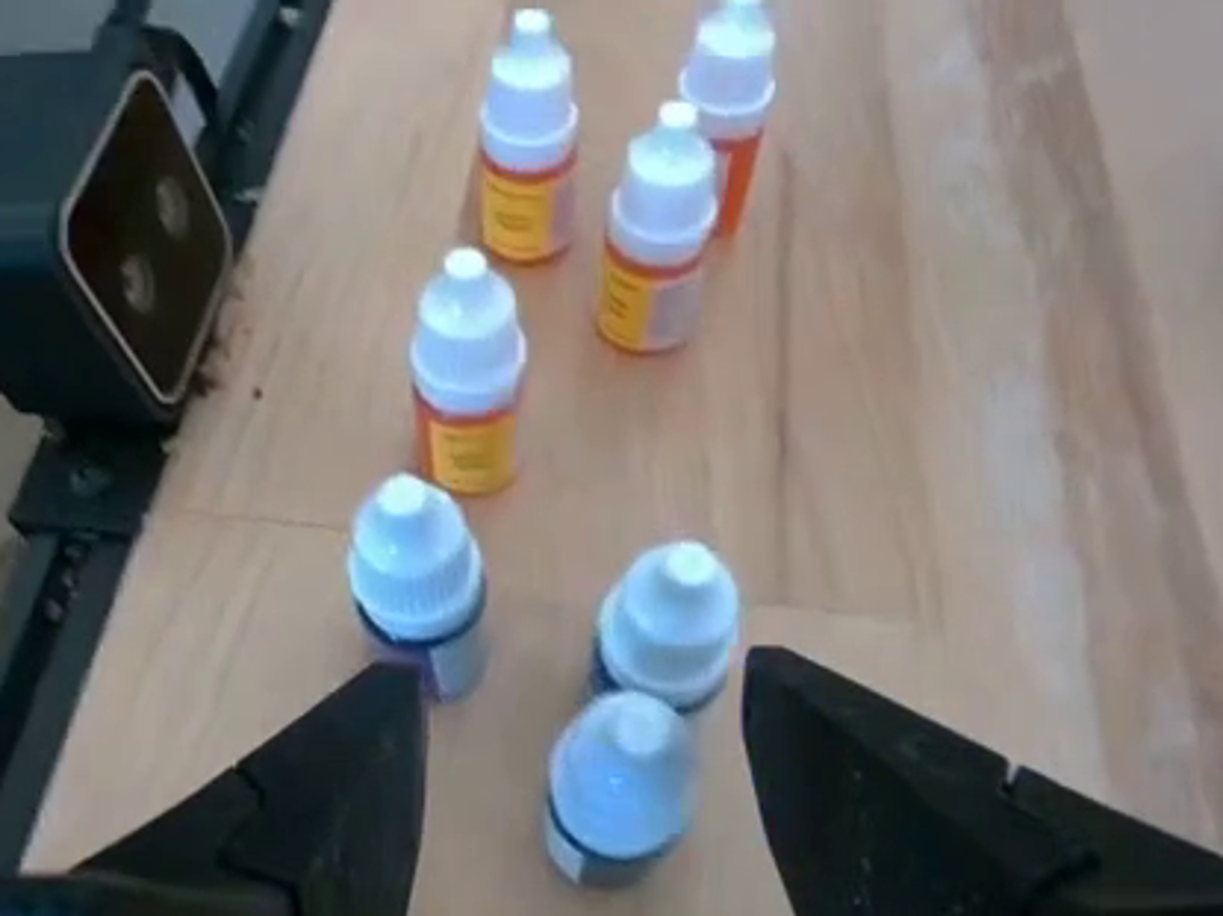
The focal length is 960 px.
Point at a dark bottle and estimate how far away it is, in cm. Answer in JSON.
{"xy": [620, 781], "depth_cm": 10.8}
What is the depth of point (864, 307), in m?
0.191
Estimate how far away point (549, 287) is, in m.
0.195
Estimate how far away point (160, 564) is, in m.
0.166
